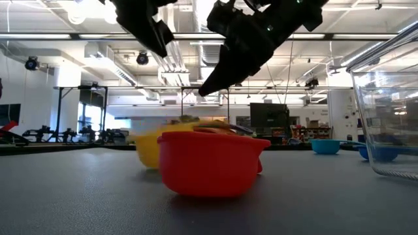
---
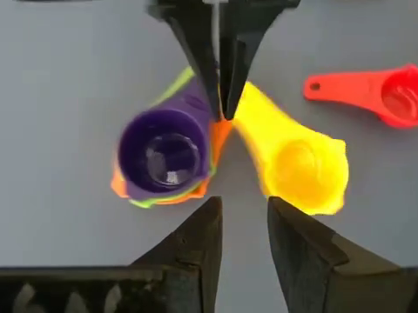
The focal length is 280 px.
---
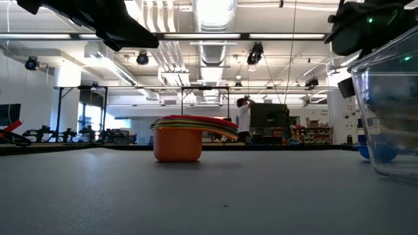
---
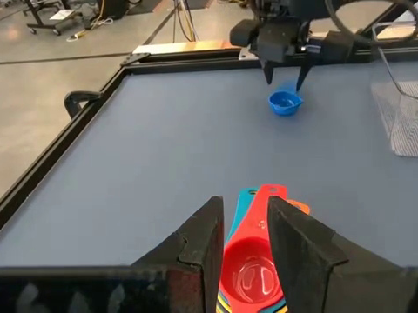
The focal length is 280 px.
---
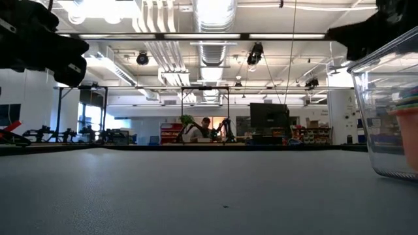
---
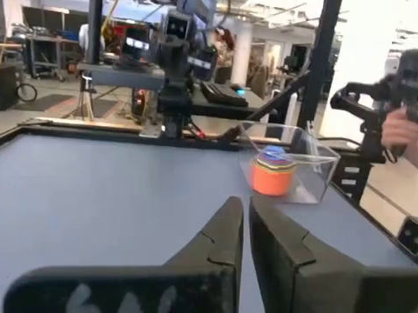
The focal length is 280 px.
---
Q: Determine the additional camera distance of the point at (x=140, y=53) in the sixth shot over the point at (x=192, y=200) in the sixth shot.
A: Approximately 8.3 centimetres
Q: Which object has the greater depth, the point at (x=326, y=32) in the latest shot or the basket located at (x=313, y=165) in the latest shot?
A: The point at (x=326, y=32) in the latest shot
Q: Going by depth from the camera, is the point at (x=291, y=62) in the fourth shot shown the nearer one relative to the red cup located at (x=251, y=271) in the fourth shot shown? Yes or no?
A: No
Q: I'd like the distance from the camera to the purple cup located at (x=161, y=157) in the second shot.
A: Approximately 25.6 centimetres
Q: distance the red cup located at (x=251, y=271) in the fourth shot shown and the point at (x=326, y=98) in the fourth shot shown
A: Approximately 38.1 centimetres
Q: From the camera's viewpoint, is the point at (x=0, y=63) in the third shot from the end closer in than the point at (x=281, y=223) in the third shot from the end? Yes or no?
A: No
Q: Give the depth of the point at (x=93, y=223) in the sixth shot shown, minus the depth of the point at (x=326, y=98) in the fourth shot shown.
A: -10.2 centimetres
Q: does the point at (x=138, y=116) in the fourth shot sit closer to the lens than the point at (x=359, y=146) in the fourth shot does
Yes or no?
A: No
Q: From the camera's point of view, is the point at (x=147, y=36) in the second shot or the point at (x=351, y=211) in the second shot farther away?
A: The point at (x=147, y=36) in the second shot
